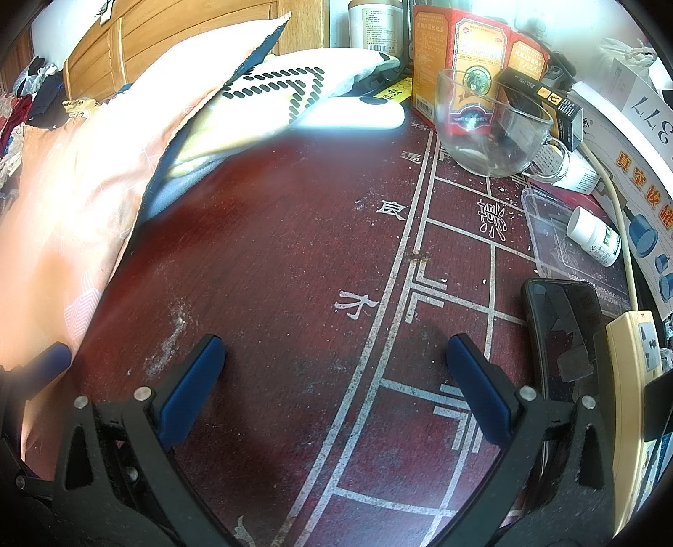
[request] How far away does the point at (145, 304) sit from the point where this was shot? Answer in a sentence.
[reply] From the lens, the point at (145, 304) is about 10.7 centimetres away.
[request] How far away does the point at (324, 221) sit from the point where this was shot? Answer in a sentence.
[reply] From the lens, the point at (324, 221) is about 13.8 centimetres away.
[request] How far away does the point at (282, 351) sit from the point where this was shot? Answer in a sentence.
[reply] From the lens, the point at (282, 351) is about 9.8 centimetres away.
